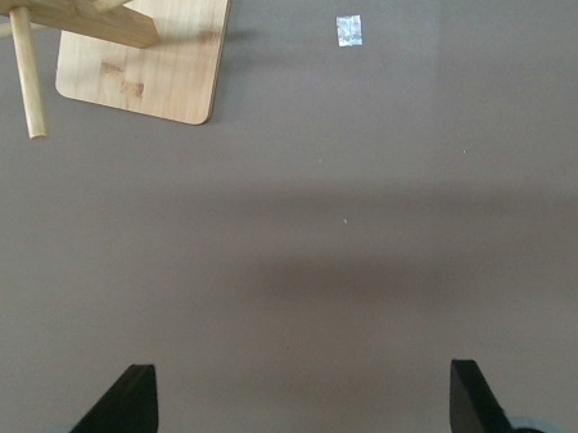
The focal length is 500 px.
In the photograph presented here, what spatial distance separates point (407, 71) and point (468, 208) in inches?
6.35

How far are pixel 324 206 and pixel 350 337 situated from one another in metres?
0.15

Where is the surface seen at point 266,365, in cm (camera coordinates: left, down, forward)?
(2.5, 17.1, 59.1)

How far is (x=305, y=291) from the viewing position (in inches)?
22.24

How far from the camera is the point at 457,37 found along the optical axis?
1.591 ft

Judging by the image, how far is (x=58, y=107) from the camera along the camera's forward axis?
545 mm

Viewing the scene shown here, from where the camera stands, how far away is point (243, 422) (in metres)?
0.61

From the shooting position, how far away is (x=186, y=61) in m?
0.51

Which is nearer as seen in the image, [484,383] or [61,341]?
[484,383]

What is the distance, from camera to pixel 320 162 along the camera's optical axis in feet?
1.74

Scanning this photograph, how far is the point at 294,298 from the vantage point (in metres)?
0.57

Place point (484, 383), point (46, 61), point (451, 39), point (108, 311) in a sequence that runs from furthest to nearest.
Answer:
1. point (108, 311)
2. point (46, 61)
3. point (451, 39)
4. point (484, 383)

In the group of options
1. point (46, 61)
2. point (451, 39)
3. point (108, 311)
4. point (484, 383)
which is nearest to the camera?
point (484, 383)

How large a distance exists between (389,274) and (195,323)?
0.745ft

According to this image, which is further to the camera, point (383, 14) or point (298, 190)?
point (298, 190)

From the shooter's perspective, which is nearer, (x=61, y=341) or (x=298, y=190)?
(x=298, y=190)

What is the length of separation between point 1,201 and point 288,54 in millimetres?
354

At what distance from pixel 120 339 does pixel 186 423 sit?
0.13 metres

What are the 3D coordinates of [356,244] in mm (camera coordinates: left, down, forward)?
(-75, 31, 546)

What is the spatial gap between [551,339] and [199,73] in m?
0.49

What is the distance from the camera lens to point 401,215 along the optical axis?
534 mm

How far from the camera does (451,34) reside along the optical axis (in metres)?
0.48

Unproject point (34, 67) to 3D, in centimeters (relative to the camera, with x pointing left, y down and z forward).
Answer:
(14.8, -8.7, 29.9)
